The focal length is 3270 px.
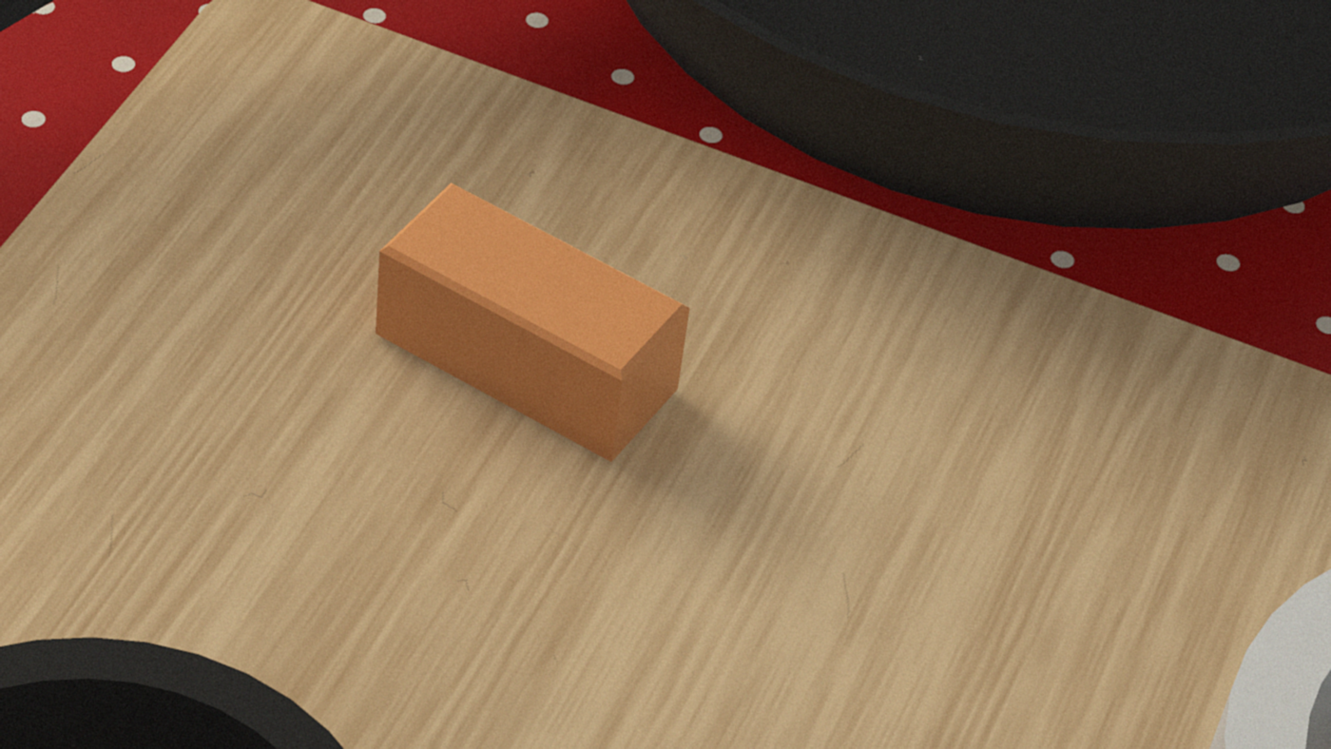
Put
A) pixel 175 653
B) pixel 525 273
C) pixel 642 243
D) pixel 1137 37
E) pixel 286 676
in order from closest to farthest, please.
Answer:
pixel 175 653 → pixel 286 676 → pixel 525 273 → pixel 642 243 → pixel 1137 37

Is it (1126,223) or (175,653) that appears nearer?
(175,653)

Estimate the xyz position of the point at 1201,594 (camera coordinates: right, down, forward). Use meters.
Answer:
(0.093, 0.038, 0.570)

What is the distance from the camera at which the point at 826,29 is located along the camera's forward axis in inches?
25.90

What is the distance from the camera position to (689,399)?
1.935ft

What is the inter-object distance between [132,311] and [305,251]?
0.115 ft

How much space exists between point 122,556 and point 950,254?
0.170 meters

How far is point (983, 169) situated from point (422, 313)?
109 mm

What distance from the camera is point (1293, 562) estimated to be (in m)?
0.577

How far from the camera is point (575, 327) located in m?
0.567

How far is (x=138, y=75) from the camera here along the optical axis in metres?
0.635

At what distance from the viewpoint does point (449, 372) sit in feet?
1.924

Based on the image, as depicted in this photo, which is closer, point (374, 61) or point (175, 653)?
point (175, 653)

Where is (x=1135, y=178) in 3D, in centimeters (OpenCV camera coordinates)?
(8.7, -3.6, 60.2)

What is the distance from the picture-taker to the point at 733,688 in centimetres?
54.6

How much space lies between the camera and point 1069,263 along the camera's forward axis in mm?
624

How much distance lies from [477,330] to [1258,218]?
163 mm
